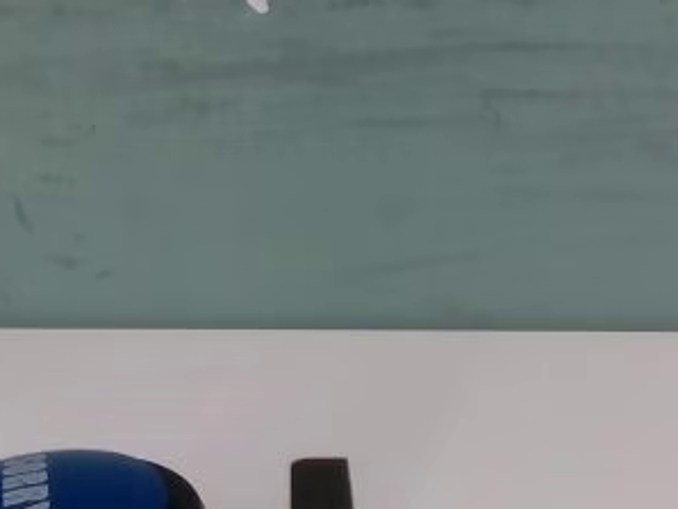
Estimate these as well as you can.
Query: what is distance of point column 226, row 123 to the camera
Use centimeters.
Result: about 50.3 cm
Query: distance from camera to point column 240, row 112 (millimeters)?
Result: about 500 mm
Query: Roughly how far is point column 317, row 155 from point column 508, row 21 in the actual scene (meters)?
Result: about 0.083 m
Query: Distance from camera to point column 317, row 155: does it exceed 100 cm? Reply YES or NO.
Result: NO
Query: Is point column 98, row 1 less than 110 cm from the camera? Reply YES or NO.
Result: YES
